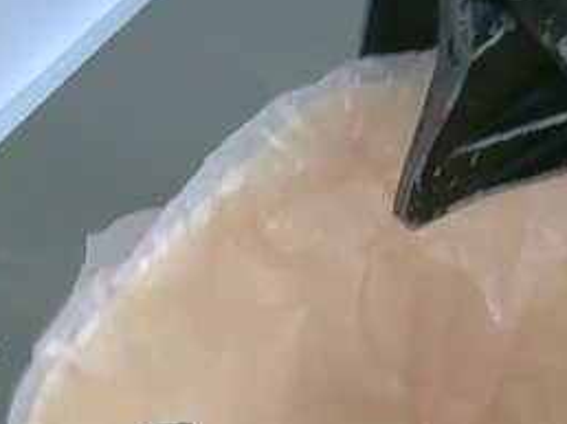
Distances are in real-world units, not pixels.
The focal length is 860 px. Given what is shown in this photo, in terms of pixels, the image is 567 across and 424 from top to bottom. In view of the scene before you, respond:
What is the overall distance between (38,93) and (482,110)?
1.731 feet

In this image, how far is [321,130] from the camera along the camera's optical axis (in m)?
0.293

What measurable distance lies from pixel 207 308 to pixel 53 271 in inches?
12.97

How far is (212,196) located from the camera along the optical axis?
0.281 metres

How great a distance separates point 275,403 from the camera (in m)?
0.360

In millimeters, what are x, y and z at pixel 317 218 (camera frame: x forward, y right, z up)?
(312, 13, -3)

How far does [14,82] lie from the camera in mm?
712

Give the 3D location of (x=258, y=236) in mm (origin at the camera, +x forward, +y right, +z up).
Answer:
(304, -8, -9)

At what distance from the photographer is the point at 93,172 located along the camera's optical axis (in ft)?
2.153

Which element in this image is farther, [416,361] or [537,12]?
[416,361]

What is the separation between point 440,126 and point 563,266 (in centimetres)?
9.5

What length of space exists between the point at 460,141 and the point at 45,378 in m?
0.138

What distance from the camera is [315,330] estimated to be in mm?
353

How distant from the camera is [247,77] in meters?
0.706

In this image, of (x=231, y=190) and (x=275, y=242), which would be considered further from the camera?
(x=275, y=242)

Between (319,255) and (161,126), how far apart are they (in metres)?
0.379

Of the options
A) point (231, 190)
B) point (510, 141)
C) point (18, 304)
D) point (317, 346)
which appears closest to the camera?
point (510, 141)

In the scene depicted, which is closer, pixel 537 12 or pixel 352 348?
pixel 537 12

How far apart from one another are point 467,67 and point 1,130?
1.720ft

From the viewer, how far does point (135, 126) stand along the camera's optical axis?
683 mm

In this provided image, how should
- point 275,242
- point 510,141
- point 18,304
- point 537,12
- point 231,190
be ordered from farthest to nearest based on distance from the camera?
point 18,304 → point 275,242 → point 231,190 → point 510,141 → point 537,12

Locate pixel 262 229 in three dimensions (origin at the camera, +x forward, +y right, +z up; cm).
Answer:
(30.4, -0.7, -0.7)

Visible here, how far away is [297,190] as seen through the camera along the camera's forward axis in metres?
0.301
